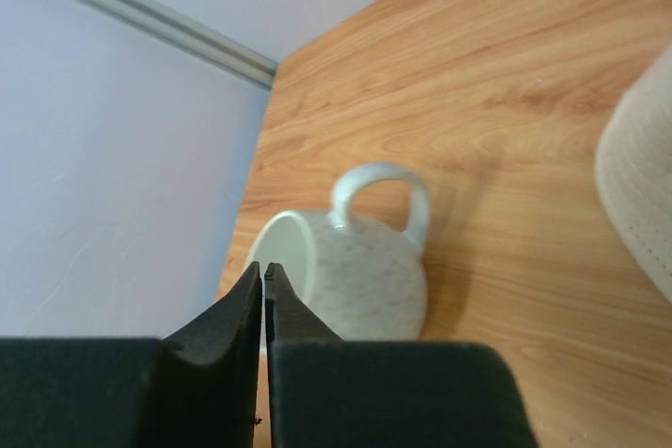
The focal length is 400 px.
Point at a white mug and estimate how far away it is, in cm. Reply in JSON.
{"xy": [351, 261], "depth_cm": 19.1}
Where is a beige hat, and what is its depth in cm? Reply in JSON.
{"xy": [639, 151], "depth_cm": 15.1}
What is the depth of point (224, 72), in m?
0.542
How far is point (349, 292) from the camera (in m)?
0.188
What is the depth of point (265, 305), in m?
0.103
